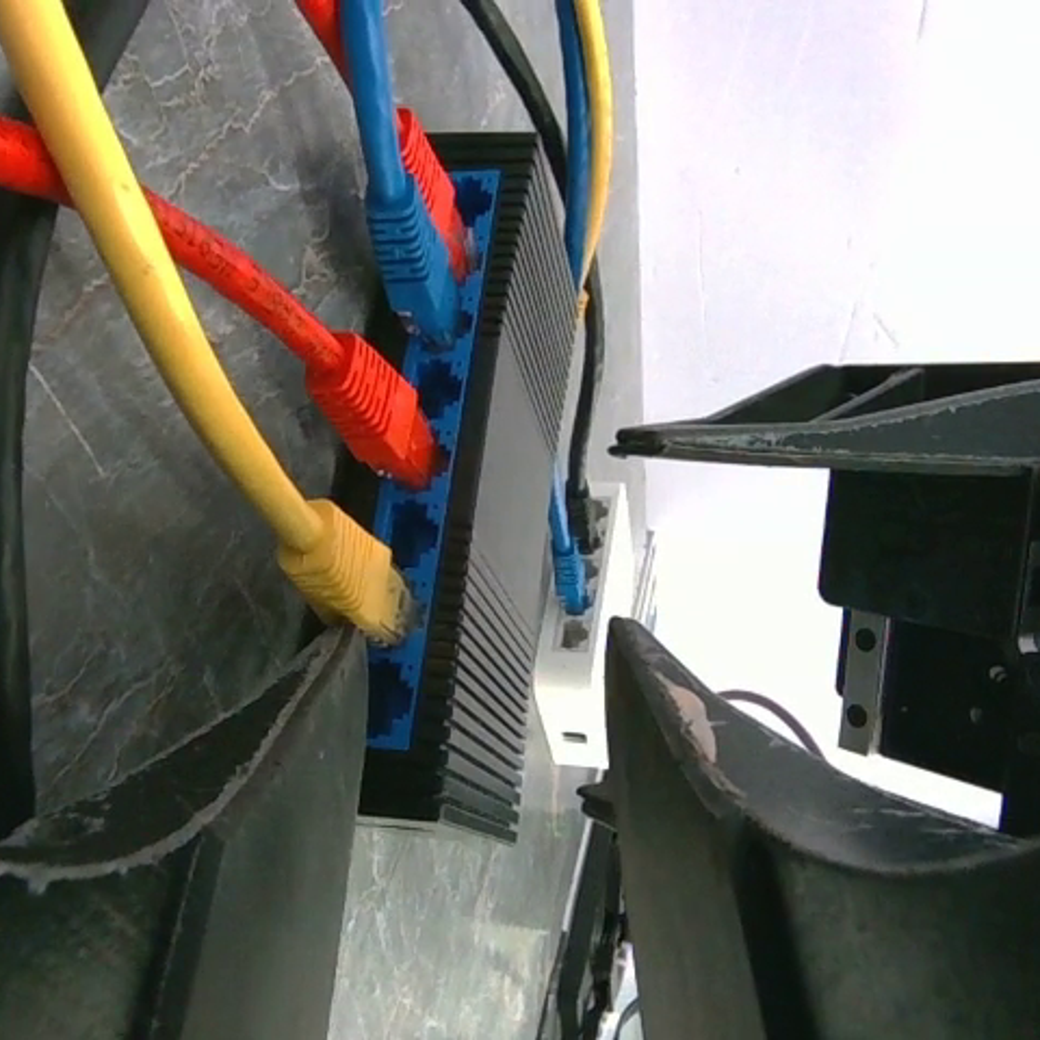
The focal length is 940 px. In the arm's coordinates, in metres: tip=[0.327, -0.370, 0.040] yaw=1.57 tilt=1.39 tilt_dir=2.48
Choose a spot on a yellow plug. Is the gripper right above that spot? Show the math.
Yellow plug: pixel (341, 573)
Going straight down, the gripper lands at: (291, 634)
Gap right in the picture ≈ -0.019 m, ignoring height (the point only appears right of the landing spot because of the viewpoint)
Gap up in the picture ≈ 0.011 m
Picture right, in the arm's axes = (cos(yaw), sin(yaw)) = (cos(1.57), sin(1.57)) = (0.001, 1.000)
Picture up, in the arm's axes = (-sin(yaw), cos(yaw)) = (-1.000, 0.001)
Move = gap right * picture right + gap up * picture up = -0.019 * (0.001, 1.000) + 0.011 * (-1.000, 0.001) = (-0.011, -0.019) m
New position = tip + move = (0.327, -0.370) + (-0.011, -0.019) = (0.316, -0.389) m
Distance to move = sqrt((-0.011)^2 + (-0.019)^2) = 0.022 m
Lined up (within 0.02 m)? 0.022 >= 0.02, so no
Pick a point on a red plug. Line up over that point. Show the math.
Red plug: pixel (360, 391)
Going straight down, the gripper lands at: (291, 634)
Gap right in the picture ≈ -0.006 m, ignoring height (the point only appears right of the landing spot because of the viewpoint)
Gap up in the picture ≈ 0.039 m
Picture right, in the arm's axes = (cos(yaw), sin(yaw)) = (cos(1.57), sin(1.57)) = (0.001, 1.000)
Picture up, in the arm's axes = (-sin(yaw), cos(yaw)) = (-1.000, 0.001)
Move = gap right * picture right + gap up * picture up = -0.006 * (0.001, 1.000) + 0.039 * (-1.000, 0.001) = (-0.039, -0.006) m
New position = tip + move = (0.327, -0.370) + (-0.039, -0.006) = (0.288, -0.376) m
Distance to move = sqrt((-0.039)^2 + (-0.006)^2) = 0.039 m
Lined up before the move (within 0.02 m)? 0.039 >= 0.02, so no
